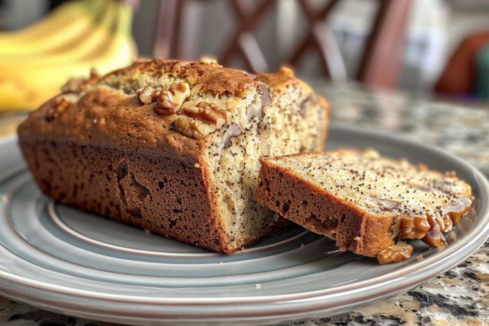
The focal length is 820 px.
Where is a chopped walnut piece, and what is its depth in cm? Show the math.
Pixel: (201, 120)
Opposite edges: (175, 124), (230, 115)
Apparent size = sqrt((230 - 175)**2 + (124 - 115)**2) = 56 px
True size ~ 2.6 cm
Distance = focal length * true size / apparent size = 820 * 2.6 / 56 = 38.1 cm
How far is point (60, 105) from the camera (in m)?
0.44
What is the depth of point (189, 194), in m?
0.40
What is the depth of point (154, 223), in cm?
41.3
